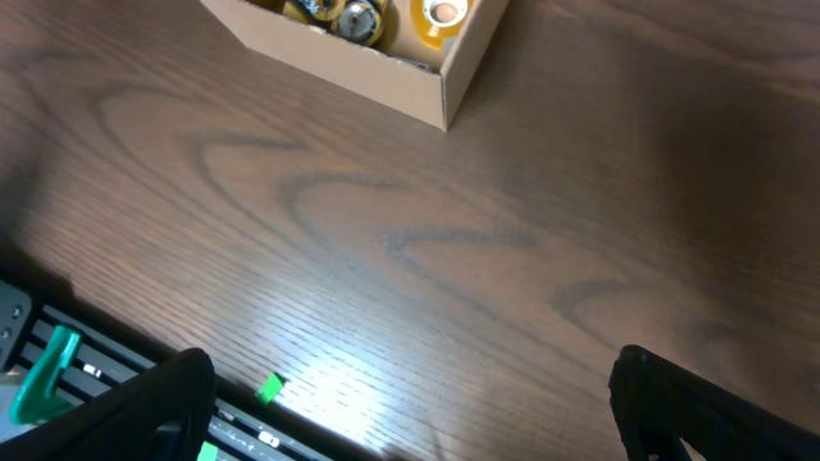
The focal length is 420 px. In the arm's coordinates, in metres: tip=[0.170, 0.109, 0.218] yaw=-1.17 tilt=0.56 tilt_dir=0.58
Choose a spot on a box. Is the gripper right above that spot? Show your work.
Box: pixel (423, 91)
Where the gripper would land: (439, 309)
Offset right in the image ≈ -0.007 m
Offset up in the image ≈ 0.144 m
Image right, in the arm's axes = (cos(yaw), sin(yaw)) = (cos(-1.17), sin(-1.17)) = (0.390, -0.921)
Image up, in the arm's axes = (-sin(yaw), cos(yaw)) = (0.921, 0.390)
Move = offset right × image right + offset up × image up = -0.007 × (0.390, -0.921) + 0.144 × (0.921, 0.390) = (0.130, 0.063) m
Goal = tip + move = (0.170, 0.109) + (0.130, 0.063) = (0.300, 0.172) m
Length of the move = √(0.130² + 0.063²) = 0.144 m
Lined up (within 0.02 m)? 0.144 ≥ 0.02, so no
